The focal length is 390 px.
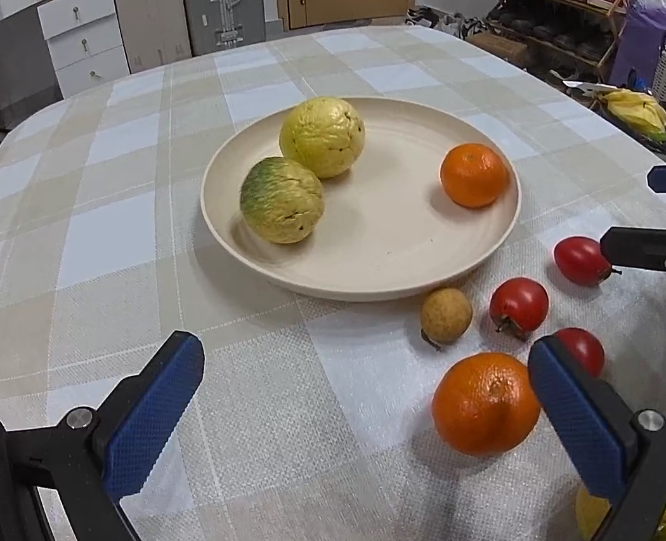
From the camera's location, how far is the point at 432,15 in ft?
7.515

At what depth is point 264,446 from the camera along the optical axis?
0.150 metres

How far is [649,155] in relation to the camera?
28.7cm

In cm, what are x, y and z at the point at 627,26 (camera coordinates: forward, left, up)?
(93.0, -110.8, 89.0)

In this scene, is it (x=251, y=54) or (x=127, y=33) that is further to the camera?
(x=127, y=33)

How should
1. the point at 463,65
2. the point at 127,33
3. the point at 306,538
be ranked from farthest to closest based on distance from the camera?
the point at 127,33
the point at 463,65
the point at 306,538

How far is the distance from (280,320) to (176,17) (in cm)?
193.3

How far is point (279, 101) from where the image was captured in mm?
354

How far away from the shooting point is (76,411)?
70mm

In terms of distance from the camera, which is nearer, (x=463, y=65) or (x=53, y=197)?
(x=53, y=197)

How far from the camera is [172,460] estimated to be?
0.144 meters

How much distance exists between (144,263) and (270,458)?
0.140 m

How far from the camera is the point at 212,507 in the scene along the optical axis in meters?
0.131

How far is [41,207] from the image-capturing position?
264mm

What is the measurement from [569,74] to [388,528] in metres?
1.886

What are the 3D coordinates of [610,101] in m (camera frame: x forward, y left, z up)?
(0.699, -0.670, 0.391)

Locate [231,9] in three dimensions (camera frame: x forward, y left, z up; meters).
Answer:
(1.530, 0.522, 1.237)

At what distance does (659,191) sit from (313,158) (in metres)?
0.232

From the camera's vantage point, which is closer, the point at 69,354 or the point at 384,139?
the point at 69,354

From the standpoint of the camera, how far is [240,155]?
26.6 centimetres

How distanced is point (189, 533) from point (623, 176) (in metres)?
0.385

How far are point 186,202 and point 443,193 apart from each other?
6.93 inches

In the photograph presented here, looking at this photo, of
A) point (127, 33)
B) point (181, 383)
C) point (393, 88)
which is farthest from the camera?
point (127, 33)
